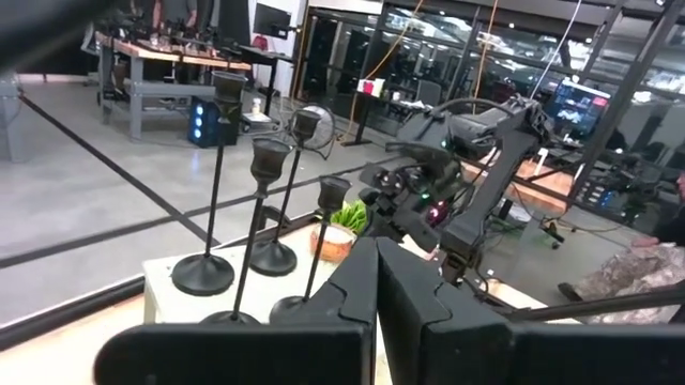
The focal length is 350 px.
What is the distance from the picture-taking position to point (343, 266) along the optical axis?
0.274 feet

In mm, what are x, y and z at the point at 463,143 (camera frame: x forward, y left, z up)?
(517, -178, 81)

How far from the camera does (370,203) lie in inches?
20.21

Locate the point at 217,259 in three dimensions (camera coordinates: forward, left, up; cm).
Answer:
(39.9, 14.7, -7.1)

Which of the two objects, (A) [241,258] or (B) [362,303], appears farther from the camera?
(A) [241,258]

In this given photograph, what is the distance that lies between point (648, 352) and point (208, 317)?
0.365 meters

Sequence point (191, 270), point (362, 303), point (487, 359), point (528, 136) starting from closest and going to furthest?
point (487, 359) → point (362, 303) → point (191, 270) → point (528, 136)

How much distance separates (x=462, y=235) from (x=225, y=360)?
0.622m

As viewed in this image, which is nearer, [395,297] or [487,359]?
[487,359]

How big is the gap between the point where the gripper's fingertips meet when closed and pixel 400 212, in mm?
393

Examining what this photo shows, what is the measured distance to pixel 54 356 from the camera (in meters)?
0.429

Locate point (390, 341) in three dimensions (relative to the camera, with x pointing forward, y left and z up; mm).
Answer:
(85, -11, -36)

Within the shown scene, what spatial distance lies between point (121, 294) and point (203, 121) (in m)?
2.928

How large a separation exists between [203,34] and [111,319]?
3.052 metres

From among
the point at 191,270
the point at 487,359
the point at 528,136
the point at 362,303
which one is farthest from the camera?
the point at 528,136

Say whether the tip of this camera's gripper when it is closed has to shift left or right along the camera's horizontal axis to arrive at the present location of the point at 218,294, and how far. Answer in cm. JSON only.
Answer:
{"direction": "left", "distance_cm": 14.6}

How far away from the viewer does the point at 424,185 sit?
49.2 cm

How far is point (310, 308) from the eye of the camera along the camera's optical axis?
6.4 centimetres

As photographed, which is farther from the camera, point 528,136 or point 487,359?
point 528,136

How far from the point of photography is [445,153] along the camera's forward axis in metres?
0.488

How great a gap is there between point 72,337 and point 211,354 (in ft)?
1.890

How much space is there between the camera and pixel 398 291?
7.6 cm

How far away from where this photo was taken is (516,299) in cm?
84.7

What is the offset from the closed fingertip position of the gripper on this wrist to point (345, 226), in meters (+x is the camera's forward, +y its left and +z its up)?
(0.586, 0.010, -0.038)

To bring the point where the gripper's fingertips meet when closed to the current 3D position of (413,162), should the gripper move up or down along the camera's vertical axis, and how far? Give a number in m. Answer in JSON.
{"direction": "up", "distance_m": 0.070}

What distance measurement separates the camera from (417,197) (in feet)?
1.620
